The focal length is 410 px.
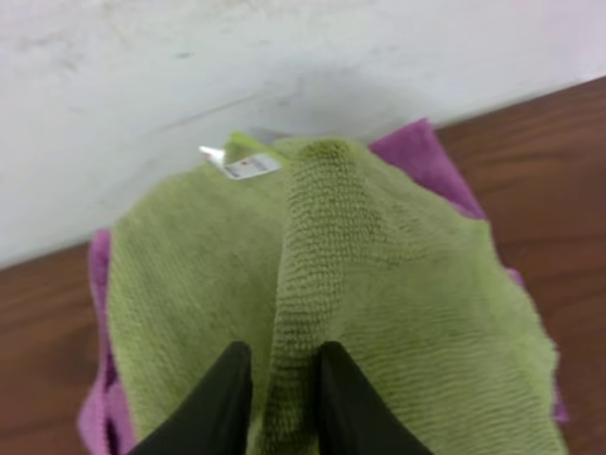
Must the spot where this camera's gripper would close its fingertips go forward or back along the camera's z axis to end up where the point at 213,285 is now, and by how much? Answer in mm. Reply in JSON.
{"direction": "forward", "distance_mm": 33}

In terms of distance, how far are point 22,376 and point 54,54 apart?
0.189 meters

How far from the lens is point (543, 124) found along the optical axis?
32.3cm

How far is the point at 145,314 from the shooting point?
0.409 ft

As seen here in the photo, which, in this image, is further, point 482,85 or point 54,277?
point 482,85

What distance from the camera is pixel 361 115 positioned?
1.039ft

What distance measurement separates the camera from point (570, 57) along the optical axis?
0.348 meters

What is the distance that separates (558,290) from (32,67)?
32.8 centimetres

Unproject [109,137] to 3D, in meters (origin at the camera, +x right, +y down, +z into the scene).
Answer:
(-0.127, -0.059, 0.260)

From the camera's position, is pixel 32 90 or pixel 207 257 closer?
pixel 207 257

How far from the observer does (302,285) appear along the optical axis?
0.294ft

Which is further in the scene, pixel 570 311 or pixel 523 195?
pixel 523 195

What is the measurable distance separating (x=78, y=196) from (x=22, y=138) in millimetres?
56

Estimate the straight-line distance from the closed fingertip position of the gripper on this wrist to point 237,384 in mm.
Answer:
26

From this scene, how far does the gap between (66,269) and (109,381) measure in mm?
120

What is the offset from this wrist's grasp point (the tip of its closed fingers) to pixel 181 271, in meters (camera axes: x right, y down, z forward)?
(-0.035, -0.020, 0.039)

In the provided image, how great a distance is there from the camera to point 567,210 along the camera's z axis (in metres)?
0.281

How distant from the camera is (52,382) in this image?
23.7 cm

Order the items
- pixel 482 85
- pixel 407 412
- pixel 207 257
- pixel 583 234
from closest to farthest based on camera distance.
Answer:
pixel 407 412, pixel 207 257, pixel 583 234, pixel 482 85

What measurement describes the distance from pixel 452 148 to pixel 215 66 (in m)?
0.184

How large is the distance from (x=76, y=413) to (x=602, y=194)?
1.189 ft

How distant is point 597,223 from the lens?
0.275 m

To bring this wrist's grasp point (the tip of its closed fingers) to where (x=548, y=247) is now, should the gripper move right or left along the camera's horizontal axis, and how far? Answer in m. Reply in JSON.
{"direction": "right", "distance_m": 0.161}

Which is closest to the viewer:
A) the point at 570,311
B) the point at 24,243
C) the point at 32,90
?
the point at 32,90

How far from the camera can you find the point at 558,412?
0.215 m

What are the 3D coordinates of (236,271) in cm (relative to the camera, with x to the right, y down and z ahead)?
(-2.2, 1.4, 13.1)

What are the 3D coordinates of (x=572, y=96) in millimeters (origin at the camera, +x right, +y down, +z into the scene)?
(216, -105, 337)
